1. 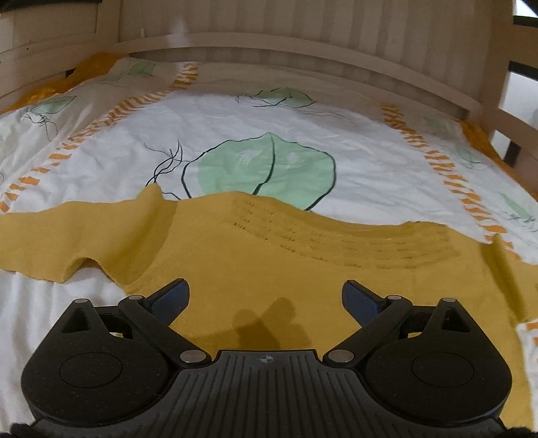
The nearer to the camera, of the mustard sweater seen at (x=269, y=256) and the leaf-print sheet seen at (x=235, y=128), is the mustard sweater.
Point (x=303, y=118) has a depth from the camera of 56cm.
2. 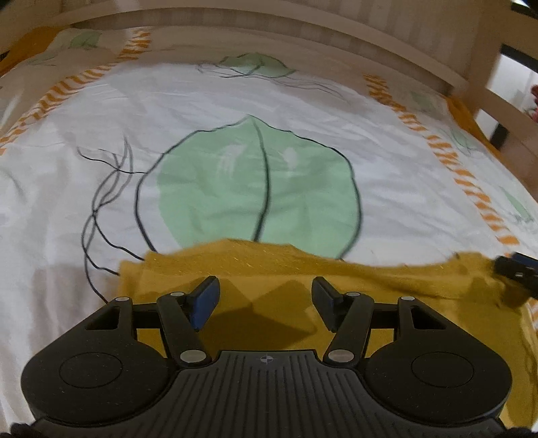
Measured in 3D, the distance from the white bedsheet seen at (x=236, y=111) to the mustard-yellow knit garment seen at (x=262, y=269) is 27cm.
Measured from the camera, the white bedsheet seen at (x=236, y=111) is 34cm away.
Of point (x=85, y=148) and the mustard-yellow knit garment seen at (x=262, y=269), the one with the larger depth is point (x=85, y=148).
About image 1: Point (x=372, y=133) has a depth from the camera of 55cm.
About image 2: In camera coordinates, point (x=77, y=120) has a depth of 26cm.
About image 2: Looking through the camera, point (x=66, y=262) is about 14cm away.
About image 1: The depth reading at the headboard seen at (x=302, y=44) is 78cm.
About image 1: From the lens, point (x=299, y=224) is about 26cm away.
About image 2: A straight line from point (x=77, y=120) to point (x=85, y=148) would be 9cm long.
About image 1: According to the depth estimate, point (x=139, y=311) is 8cm from the camera.
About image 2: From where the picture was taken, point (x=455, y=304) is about 16cm away.
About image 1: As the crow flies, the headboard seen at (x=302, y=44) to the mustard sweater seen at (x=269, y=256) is 93cm.
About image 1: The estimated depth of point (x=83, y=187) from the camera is 27cm.
